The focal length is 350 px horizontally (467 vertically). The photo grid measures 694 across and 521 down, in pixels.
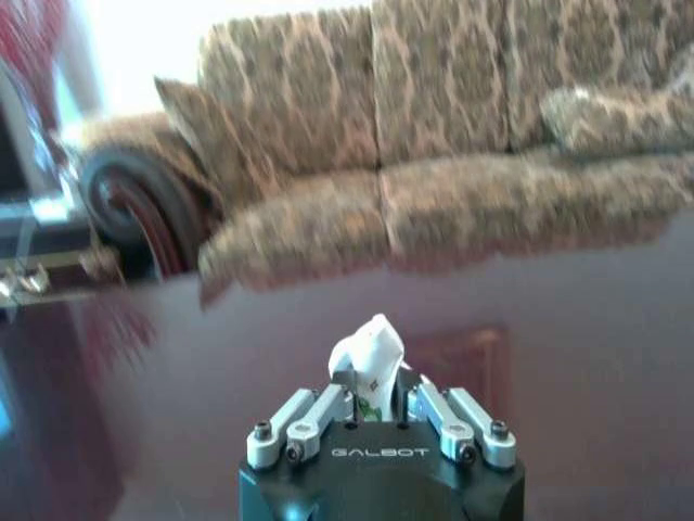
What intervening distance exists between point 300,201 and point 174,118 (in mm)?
411

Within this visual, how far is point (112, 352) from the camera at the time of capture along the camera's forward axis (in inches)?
16.72

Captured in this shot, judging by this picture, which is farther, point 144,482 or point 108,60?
point 108,60

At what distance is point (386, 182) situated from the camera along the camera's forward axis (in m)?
1.17

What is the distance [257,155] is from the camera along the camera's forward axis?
3.945 ft

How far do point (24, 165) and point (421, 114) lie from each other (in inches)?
83.35

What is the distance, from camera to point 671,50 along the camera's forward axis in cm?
131.8

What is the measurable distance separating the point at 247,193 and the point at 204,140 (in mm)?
170

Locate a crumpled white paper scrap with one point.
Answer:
[369, 350]

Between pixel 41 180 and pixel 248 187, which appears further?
pixel 41 180

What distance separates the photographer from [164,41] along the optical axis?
1681 millimetres

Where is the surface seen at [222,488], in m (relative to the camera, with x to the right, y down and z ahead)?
(-0.091, 0.117, 0.248)

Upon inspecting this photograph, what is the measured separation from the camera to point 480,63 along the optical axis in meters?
1.37

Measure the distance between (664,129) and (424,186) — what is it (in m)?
0.69

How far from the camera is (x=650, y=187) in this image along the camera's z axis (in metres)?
0.89

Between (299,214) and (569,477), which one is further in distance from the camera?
(299,214)

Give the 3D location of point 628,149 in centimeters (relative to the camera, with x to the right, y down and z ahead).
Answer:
(81.0, -26.1, 102.0)

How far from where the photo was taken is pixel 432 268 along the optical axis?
50.6cm
